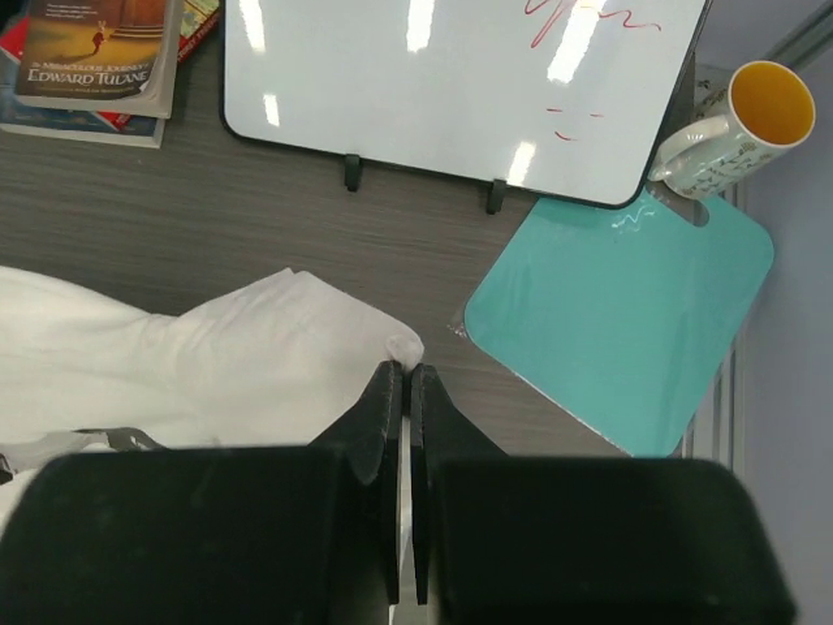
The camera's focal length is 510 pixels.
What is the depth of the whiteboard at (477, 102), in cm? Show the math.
Real size ≈ 41.3 cm
Edge pixels: (224, 102), (668, 102)
Size in the image = 668 - 224 = 444 px
Distance from the camera = focal length * real size / size in the image = 510 * 41.3 / 444 = 47.4 cm
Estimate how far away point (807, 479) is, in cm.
47.4
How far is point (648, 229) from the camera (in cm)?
54.5
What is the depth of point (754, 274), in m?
0.551
